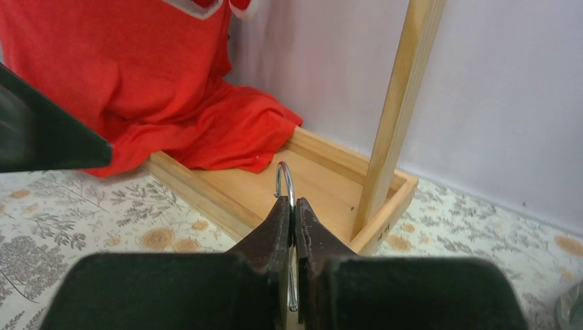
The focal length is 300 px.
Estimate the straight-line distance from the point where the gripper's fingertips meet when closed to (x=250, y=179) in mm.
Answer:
352

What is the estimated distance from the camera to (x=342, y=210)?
1.473 ft

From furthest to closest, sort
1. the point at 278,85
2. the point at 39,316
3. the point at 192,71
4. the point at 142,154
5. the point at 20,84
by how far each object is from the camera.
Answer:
the point at 278,85
the point at 192,71
the point at 142,154
the point at 39,316
the point at 20,84

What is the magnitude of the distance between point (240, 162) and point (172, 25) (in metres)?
0.249

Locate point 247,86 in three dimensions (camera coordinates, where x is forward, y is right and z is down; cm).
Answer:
(65.1, -10.3, -18.0)

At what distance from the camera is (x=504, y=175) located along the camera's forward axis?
0.499 m

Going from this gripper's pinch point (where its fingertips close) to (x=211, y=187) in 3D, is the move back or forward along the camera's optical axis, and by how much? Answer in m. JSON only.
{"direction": "forward", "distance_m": 0.246}

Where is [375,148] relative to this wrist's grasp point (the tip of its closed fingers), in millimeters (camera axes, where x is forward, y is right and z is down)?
(163, 85, -38)

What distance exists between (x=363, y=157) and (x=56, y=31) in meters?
0.459

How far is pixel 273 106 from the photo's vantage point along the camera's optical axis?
22.51 inches

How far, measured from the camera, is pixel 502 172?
0.499 meters

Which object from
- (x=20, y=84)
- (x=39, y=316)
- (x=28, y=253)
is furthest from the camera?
(x=28, y=253)

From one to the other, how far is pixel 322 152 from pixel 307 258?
1.511 feet

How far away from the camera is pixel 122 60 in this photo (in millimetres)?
457

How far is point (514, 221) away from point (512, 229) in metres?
0.024

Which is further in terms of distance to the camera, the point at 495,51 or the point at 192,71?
the point at 192,71

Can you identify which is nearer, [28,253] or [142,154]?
[28,253]

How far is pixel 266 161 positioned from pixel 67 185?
1.014 ft

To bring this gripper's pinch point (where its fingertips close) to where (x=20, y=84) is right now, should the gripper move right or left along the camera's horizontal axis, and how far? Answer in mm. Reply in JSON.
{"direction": "left", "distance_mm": 123}

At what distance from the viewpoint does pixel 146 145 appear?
0.466m

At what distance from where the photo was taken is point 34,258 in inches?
13.60

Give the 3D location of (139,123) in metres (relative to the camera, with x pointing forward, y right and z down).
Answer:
(0.490, -0.256, -0.075)

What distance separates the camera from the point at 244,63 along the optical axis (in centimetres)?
67.9

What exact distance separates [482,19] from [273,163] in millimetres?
384

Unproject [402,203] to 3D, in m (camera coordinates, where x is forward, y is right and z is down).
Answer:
(0.415, 0.151, 0.049)

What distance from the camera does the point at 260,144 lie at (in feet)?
1.732
